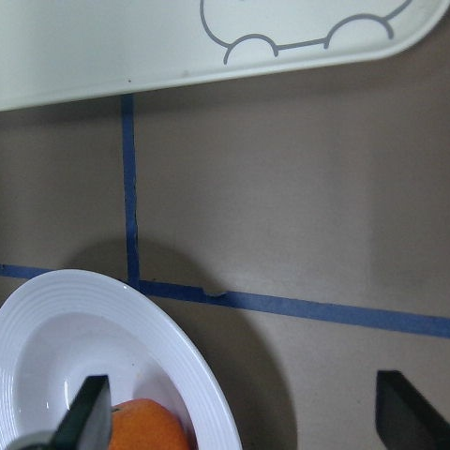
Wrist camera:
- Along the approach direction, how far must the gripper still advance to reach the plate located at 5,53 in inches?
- 7.2 inches.
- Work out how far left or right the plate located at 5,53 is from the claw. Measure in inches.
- 6.5 inches to the left.
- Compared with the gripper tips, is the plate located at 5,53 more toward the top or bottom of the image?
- Top.
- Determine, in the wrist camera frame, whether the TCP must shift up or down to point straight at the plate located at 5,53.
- Up.
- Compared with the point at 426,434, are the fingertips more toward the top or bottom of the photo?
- Top.
